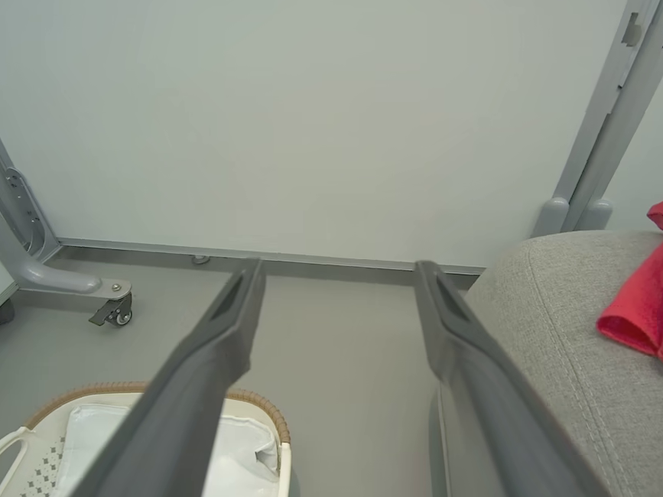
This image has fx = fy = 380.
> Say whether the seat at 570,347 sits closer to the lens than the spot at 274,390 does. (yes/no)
Yes.
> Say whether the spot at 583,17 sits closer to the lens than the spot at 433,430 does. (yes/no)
Yes.
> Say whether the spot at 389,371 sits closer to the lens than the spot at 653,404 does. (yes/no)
No.
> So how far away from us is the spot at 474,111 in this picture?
Approximately 530 millimetres.
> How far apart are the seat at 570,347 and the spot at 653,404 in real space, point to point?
Around 56 millimetres, point to point.
